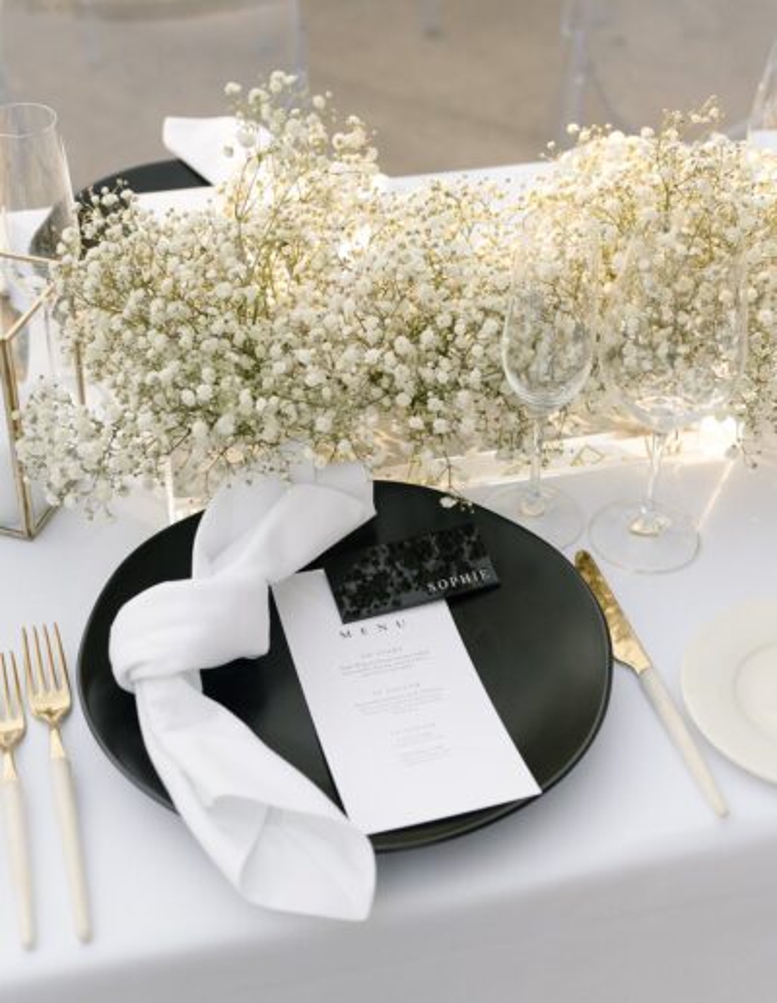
Need depth of the point at 474,665 from the camera.
Answer: 1.161m
what depth is the black charger plate @ 494,626 at
Answer: 1.185m
Please tell me the depth of the wine glass @ 669,376 as seen from the camera.
Answer: 1.188m
does the camera sit more than 3m from the point at 770,317
(yes/no)
Answer: no
Taking depth into account, what's the distance between the point at 474,665 and the black charger plate @ 494,626?
Answer: 0.034m
